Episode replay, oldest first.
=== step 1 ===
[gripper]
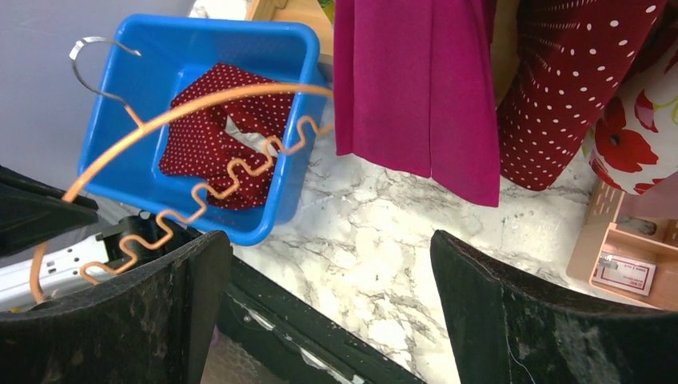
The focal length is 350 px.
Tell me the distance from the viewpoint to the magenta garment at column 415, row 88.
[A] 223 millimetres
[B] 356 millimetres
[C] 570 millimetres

A

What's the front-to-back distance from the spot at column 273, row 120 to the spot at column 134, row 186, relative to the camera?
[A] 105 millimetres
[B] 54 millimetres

A

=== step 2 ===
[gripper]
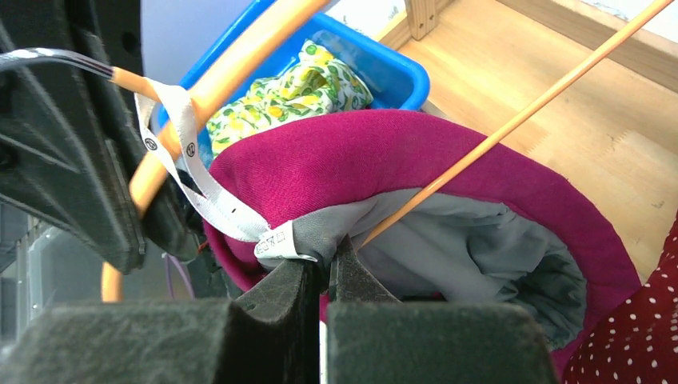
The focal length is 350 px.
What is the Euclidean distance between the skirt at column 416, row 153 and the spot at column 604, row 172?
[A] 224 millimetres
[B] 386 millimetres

B

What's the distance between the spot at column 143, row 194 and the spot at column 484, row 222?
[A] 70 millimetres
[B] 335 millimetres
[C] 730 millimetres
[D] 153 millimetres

D

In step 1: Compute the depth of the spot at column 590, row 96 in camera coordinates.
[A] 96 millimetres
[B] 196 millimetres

B

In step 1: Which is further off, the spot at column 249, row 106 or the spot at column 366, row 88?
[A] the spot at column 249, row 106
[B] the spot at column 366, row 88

A

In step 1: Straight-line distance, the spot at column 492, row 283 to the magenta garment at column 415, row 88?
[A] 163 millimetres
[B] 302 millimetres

A

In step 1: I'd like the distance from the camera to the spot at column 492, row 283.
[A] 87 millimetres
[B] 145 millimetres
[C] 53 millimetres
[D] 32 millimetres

A

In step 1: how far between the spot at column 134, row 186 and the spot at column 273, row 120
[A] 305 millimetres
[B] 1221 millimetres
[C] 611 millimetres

A

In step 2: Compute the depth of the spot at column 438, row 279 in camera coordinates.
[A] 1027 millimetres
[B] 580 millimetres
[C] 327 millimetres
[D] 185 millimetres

D

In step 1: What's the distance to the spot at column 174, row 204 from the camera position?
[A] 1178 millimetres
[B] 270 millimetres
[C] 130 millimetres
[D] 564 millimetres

D

